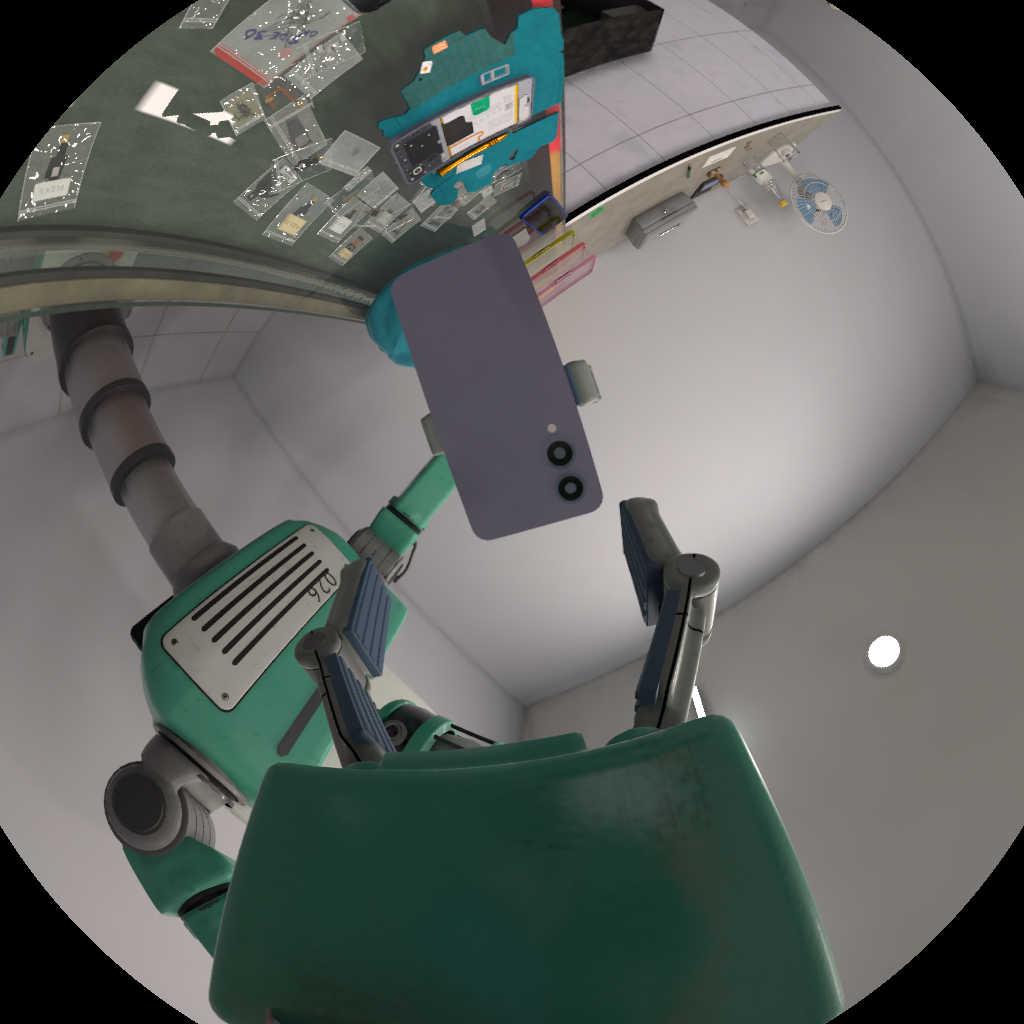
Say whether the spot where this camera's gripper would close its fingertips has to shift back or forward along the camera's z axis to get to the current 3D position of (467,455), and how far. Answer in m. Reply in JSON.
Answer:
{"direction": "forward", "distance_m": 0.068}

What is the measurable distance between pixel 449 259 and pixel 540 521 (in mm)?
157

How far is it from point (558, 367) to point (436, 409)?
6.9 centimetres

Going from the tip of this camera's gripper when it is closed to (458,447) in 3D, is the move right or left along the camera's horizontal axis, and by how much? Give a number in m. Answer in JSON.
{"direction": "left", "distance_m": 0.024}

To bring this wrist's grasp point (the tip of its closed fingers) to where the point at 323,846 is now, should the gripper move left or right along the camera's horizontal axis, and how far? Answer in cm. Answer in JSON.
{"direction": "left", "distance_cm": 1.9}

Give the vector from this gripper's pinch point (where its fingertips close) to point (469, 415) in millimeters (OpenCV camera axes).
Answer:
(-18, -70, 62)

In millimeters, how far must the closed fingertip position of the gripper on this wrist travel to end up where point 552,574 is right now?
1556

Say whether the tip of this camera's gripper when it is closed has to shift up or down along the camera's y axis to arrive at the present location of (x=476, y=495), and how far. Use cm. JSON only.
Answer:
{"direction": "up", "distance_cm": 2.8}

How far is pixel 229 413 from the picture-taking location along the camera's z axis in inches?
53.70

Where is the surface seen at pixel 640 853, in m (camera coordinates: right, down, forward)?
(0.013, 0.035, 0.023)

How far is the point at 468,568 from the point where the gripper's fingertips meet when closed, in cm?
160.0

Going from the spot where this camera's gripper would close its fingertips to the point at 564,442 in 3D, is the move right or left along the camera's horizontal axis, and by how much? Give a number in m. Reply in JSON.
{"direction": "right", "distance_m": 0.032}

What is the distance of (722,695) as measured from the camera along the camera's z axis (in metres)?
1.22

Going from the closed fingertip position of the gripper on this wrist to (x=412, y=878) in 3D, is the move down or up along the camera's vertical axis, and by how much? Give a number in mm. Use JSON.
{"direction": "down", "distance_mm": 21}

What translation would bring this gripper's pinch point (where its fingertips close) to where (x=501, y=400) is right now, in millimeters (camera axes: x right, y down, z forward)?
(-1, -77, 57)

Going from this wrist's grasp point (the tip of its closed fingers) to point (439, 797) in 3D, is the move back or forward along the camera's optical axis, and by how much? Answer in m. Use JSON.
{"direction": "back", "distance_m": 0.092}

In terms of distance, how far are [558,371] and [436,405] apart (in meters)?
0.07

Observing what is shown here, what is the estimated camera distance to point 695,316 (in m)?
1.15

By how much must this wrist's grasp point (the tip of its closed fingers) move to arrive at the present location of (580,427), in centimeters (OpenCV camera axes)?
(4.0, -6.3, 5.5)

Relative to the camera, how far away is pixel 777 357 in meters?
1.14
